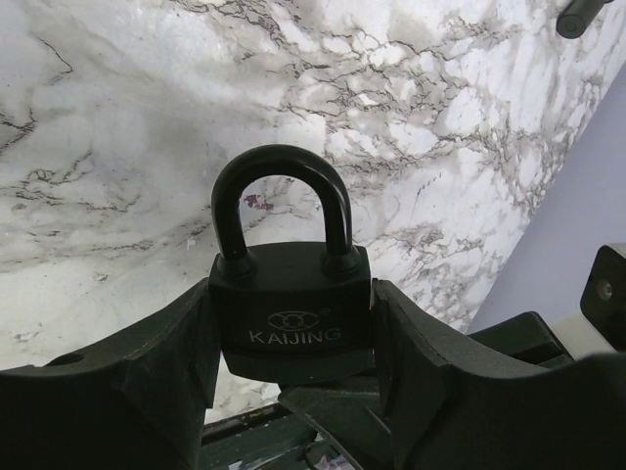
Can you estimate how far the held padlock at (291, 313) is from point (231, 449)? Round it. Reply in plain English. The distance is about 33 centimeters.
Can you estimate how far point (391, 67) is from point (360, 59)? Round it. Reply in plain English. The distance is about 3 centimeters.
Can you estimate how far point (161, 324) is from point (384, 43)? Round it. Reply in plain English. The distance is about 24 centimeters.
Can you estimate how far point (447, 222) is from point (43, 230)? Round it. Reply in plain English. The distance is about 40 centimeters.
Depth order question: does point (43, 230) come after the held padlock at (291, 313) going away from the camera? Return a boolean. True
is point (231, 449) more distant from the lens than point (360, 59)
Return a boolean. True
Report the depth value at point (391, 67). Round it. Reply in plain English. I'd estimate 27 centimeters.
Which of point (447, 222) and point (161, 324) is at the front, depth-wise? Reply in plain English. Point (161, 324).
